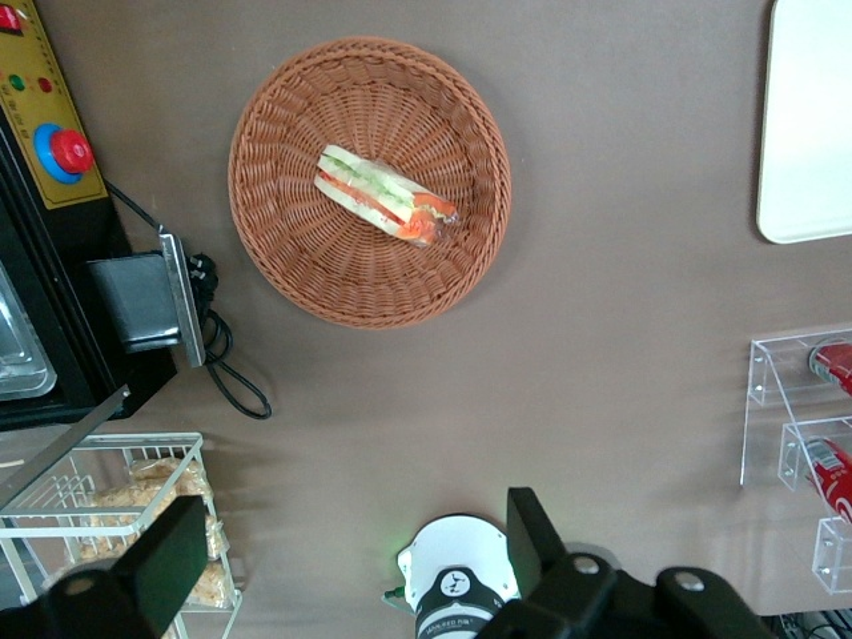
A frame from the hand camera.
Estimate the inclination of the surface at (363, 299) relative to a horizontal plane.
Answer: 49°
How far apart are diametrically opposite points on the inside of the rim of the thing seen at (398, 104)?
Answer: 27.6 cm
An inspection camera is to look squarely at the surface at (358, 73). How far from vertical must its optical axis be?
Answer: 50°
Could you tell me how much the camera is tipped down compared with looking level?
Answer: 69°
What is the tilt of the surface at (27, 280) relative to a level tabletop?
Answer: 4°
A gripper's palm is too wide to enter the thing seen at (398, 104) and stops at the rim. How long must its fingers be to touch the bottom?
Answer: 4.3 cm
